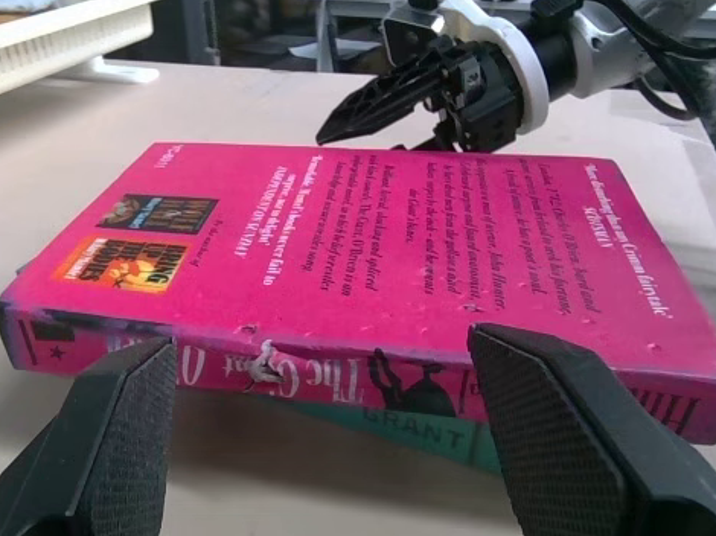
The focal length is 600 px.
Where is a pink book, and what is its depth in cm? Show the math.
Location: (393, 262)
Endpoints: (55, 240), (702, 306)
Size in the image = sqrt((702 - 55)^2 + (306 - 240)^2) = 650 px
Real size: about 23.8 cm
Depth = focal length * real size / size in the image = 600 * 23.8 / 650 = 22.0 cm
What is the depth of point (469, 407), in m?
0.183
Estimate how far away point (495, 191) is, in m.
0.262
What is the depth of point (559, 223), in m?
0.239
